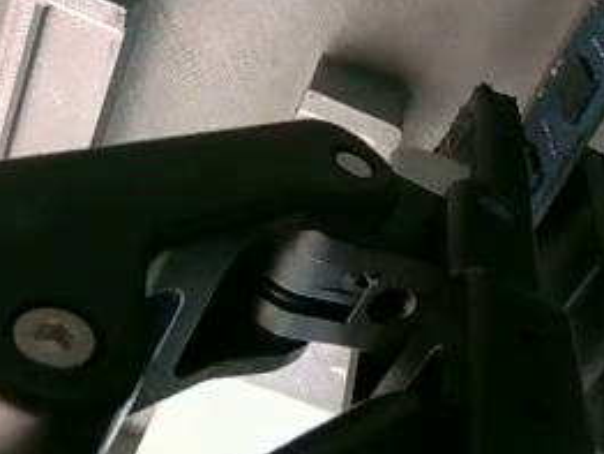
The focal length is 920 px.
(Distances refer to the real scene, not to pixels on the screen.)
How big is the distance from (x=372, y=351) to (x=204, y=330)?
0.84 inches

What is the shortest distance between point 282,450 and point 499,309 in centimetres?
2.8

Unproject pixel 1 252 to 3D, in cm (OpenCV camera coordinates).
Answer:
(-2.5, 0.2, 8.2)

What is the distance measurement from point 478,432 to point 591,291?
5.7 centimetres

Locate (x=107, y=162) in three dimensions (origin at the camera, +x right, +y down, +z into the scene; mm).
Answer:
(-19, -7, 98)

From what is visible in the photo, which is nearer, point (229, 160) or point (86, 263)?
point (86, 263)

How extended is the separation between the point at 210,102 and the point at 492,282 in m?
0.084

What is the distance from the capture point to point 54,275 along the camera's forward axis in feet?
0.270

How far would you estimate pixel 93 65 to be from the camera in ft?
0.516

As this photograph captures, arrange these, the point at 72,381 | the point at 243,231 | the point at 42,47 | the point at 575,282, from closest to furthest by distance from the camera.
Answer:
the point at 72,381 < the point at 243,231 < the point at 575,282 < the point at 42,47

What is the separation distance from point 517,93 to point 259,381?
8.5cm

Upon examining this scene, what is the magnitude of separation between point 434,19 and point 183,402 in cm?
10.9

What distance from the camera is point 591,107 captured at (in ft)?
0.455

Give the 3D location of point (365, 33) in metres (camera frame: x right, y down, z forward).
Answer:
(0.011, -0.033, 0.156)

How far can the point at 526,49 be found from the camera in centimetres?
15.3

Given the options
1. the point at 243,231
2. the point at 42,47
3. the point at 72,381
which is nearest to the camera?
the point at 72,381

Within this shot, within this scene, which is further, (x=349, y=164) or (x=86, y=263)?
(x=349, y=164)

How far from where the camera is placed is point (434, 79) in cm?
15.9

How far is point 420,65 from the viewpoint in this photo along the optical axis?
158mm

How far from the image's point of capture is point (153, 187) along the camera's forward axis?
0.098 meters

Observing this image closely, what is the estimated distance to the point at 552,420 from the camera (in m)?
0.082

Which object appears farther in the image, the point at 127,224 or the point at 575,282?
the point at 575,282

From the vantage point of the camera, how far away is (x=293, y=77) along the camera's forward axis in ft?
0.532
